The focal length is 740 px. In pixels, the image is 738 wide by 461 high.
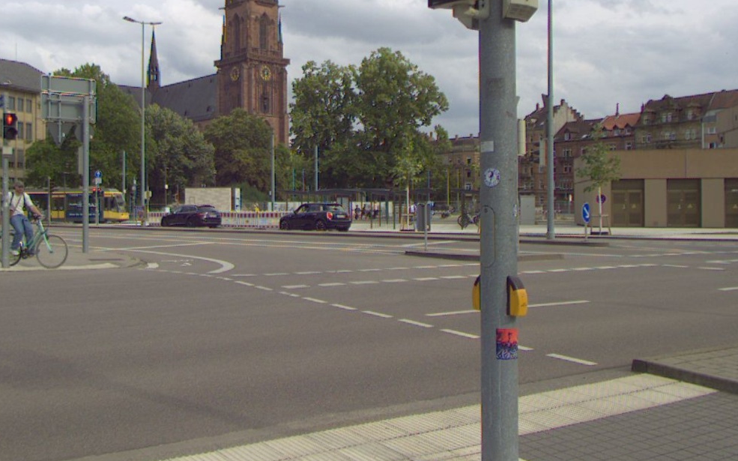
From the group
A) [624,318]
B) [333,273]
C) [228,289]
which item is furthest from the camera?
[333,273]

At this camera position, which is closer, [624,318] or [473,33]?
[473,33]

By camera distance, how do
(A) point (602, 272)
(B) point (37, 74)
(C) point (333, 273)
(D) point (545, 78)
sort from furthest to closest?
(D) point (545, 78), (B) point (37, 74), (A) point (602, 272), (C) point (333, 273)

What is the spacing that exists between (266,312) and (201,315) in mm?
756

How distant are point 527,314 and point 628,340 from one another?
5.19 feet

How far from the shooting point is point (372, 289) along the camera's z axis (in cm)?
1088

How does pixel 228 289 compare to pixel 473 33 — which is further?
pixel 228 289

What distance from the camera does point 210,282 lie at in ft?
35.8

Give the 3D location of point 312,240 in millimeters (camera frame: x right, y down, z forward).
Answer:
(-1964, 315, 24838)

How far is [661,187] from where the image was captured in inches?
1891

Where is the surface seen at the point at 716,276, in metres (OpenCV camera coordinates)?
(5.85, 0.72, 13.89)

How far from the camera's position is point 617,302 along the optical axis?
10.6m

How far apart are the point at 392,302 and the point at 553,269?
5.69m

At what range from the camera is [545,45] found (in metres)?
25.1

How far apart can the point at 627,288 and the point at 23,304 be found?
8.83 metres

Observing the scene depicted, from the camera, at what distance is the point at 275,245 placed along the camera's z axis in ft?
74.8

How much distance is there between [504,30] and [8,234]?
1357 cm

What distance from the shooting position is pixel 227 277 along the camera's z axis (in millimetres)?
11680

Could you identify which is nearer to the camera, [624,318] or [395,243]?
[624,318]

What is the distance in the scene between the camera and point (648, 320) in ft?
29.8

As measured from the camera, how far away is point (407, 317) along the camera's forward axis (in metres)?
8.65

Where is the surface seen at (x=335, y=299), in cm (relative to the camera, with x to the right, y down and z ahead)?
(-47, 87, 981)

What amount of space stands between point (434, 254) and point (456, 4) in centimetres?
1441
